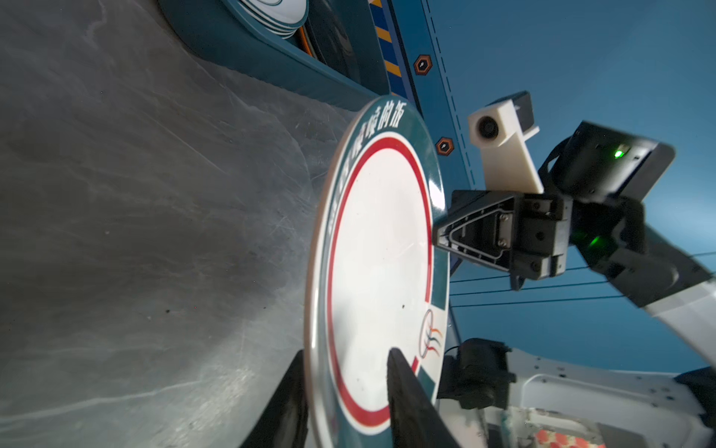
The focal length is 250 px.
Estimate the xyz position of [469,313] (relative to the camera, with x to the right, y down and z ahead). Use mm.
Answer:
(347, 254, 724)

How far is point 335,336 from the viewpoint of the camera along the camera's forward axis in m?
0.094

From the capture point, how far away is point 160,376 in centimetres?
15.1

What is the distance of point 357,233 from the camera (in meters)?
0.117

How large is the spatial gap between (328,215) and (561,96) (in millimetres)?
692

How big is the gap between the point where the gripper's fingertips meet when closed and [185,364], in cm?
13.1

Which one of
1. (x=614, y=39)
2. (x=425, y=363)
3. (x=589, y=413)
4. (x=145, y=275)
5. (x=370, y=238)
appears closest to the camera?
(x=370, y=238)

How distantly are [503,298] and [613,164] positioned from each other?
0.545m

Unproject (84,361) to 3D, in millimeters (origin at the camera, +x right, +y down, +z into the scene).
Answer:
(-134, 67, 126)

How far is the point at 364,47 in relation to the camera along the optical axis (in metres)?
0.444

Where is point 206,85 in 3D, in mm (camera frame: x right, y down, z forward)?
(-124, -109, 217)

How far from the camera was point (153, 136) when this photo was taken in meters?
0.174

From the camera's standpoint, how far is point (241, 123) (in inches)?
9.50

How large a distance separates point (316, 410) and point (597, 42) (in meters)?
0.746

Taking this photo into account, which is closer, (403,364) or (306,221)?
(403,364)

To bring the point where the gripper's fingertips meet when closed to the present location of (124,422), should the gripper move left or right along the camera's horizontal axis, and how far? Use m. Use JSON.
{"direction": "left", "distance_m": 0.119}

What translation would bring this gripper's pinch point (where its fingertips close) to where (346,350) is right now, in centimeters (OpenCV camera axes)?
(0.0, 0.0, 1.1)

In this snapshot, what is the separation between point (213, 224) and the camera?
0.648 feet

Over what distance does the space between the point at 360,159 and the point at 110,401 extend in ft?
0.569

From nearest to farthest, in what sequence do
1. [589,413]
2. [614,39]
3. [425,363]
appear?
[425,363] → [589,413] → [614,39]

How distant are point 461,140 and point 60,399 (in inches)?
28.06

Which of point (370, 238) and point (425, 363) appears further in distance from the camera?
point (425, 363)

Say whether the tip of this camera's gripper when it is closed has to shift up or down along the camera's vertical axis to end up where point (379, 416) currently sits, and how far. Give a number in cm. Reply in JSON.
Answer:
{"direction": "down", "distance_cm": 3.7}

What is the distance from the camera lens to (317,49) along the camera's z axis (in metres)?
0.326

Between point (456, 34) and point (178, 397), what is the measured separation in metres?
0.754

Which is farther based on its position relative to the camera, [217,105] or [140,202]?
[217,105]

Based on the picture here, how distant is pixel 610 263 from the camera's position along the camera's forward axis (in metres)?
0.245
